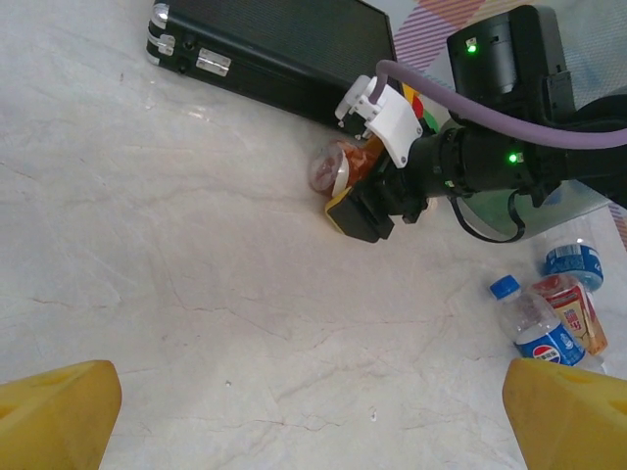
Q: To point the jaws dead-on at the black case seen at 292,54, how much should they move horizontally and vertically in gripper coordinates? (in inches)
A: 0.6 in to the left, 2.7 in up.
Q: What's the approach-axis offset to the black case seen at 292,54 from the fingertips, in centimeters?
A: About 38.5 cm.
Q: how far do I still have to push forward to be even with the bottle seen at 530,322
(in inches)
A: About 11.0 in.
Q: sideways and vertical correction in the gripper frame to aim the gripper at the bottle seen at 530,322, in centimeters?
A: 25.5 cm to the right, 20.8 cm down.
